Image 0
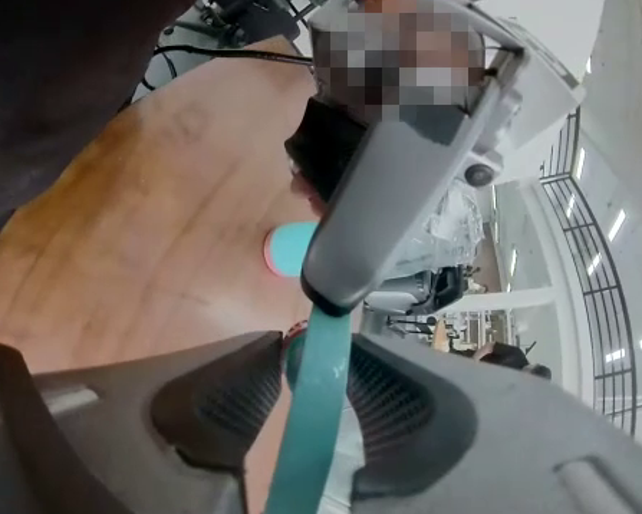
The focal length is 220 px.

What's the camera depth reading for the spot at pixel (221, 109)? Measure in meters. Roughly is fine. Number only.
0.26
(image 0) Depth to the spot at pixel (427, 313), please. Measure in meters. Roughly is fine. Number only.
1.66
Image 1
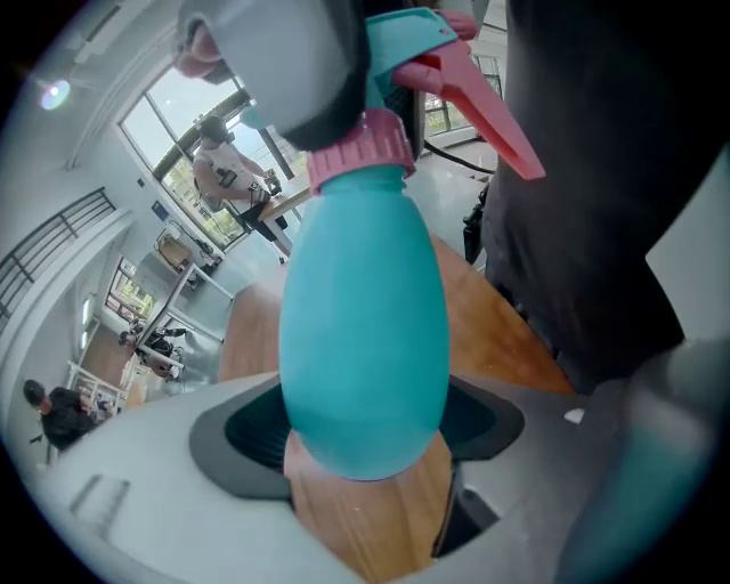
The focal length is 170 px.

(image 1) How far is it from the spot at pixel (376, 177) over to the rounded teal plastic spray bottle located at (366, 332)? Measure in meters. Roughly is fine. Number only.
0.06
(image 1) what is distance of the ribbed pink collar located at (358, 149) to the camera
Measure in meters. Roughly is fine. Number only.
0.06
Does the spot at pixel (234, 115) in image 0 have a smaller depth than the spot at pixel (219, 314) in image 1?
Yes
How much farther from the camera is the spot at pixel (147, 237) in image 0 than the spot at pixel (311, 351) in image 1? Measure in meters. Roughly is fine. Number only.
0.13
